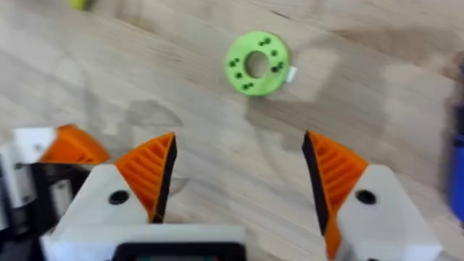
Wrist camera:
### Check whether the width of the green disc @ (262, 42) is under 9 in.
Yes.

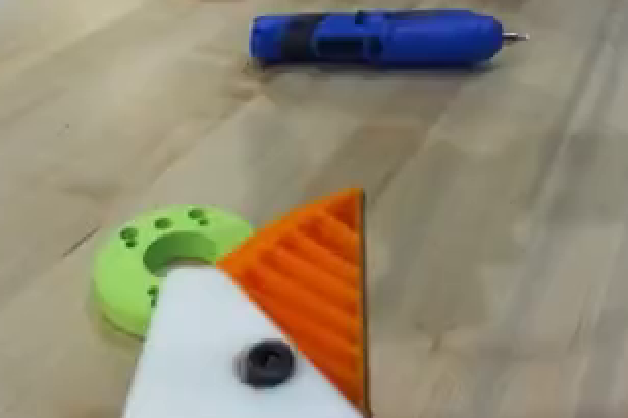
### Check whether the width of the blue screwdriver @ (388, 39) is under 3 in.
Yes.

